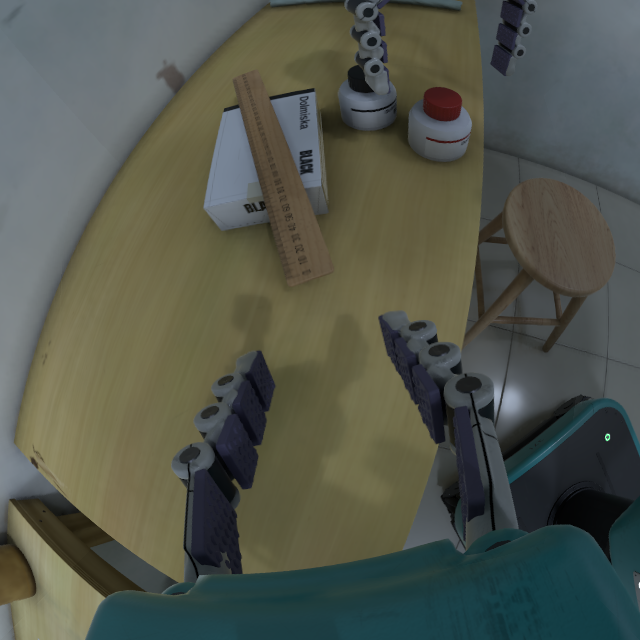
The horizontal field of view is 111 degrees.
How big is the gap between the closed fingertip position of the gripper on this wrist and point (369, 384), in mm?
99

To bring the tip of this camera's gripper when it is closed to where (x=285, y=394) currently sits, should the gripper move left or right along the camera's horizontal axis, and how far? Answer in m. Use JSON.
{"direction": "left", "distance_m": 0.029}

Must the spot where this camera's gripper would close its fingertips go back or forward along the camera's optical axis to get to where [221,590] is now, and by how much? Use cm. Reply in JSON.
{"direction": "back", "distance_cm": 10.9}

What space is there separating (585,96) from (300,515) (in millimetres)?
1404

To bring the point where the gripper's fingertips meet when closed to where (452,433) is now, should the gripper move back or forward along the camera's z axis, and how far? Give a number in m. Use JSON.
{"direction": "back", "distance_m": 0.058}

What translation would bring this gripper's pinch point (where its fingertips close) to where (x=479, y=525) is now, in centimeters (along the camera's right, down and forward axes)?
(3.0, 2.0, -9.5)

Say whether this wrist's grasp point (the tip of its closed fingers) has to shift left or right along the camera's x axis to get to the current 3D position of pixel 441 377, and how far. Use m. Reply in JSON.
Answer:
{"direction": "right", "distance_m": 0.035}

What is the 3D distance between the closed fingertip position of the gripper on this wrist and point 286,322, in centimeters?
12.1

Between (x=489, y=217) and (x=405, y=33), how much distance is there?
84.5cm

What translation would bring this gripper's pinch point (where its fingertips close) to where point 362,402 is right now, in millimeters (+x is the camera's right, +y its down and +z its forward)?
(28, 38, 87)

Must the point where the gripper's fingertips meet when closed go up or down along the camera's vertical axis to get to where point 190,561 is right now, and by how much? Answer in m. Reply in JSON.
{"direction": "down", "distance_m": 0.035}

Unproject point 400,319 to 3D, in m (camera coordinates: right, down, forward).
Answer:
(0.036, 0.000, 0.145)

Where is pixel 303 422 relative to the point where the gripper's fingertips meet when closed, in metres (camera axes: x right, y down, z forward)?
(-0.015, 0.054, 0.089)

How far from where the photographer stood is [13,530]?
248 mm

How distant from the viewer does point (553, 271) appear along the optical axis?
20.86 inches

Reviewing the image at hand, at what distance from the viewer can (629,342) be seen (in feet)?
2.726

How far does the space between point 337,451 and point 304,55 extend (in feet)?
1.709

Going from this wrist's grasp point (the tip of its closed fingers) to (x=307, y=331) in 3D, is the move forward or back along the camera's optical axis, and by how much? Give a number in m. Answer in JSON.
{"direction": "forward", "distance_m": 0.110}

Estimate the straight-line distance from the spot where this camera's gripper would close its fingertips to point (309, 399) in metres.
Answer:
0.102

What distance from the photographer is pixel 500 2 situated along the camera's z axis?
1.795ft
